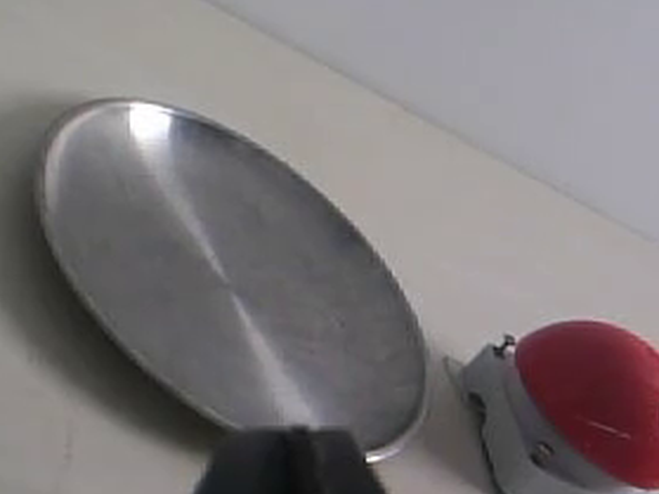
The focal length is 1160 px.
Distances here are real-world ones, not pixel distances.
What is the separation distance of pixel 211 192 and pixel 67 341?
139 millimetres

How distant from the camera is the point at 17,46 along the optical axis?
534mm

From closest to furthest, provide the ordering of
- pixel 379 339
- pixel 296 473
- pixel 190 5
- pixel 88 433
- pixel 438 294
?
pixel 296 473 < pixel 88 433 < pixel 379 339 < pixel 438 294 < pixel 190 5

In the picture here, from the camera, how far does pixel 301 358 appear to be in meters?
0.496

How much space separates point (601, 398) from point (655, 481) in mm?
43

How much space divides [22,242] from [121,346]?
0.064 m

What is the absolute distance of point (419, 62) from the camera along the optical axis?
0.762m

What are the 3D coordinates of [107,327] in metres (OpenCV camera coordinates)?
(-0.079, 0.028, 0.410)

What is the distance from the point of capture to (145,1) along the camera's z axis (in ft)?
2.144

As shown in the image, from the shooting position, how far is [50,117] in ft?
1.673

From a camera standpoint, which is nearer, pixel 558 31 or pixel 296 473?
pixel 296 473

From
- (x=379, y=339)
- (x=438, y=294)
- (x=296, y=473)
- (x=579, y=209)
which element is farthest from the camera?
(x=579, y=209)

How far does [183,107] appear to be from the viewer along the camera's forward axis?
0.592 m

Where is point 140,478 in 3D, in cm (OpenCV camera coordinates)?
(-6.4, 7.8, 39.2)

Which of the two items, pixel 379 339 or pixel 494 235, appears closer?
pixel 379 339

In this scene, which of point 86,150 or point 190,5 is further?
point 190,5

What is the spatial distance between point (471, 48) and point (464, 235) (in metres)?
0.140

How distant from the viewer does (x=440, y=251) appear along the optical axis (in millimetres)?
659

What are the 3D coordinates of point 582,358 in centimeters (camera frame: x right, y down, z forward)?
(11.4, 5.0, 53.3)

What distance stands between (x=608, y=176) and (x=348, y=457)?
0.774m

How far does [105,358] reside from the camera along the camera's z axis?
0.422m

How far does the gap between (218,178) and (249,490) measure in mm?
449

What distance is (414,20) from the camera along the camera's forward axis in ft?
2.427
